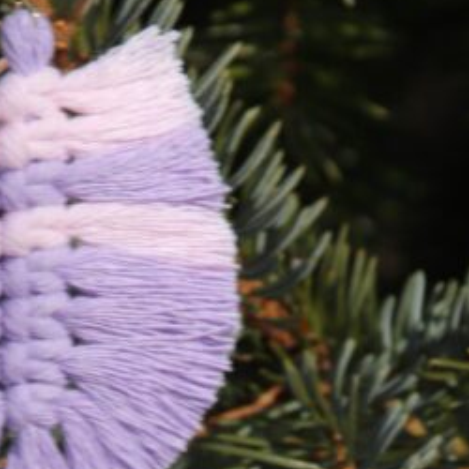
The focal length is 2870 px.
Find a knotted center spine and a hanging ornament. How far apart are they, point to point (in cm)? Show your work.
Knotted center spine: pixel (21, 261), depth: about 32.7 cm
Hanging ornament: pixel (27, 295), depth: about 32.8 cm
Difference in the image plane: about 0.4 cm
Depth difference = 32.8 - 32.7 = 0.1 cm
Straight-line distance = sqrt(difference in the image plane^2 + depth difference^2) = sqrt(0.4^2 + 0.1^2) = 0.4 cm
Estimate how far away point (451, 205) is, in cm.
46.8
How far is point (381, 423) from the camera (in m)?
0.37
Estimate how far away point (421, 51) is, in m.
0.45
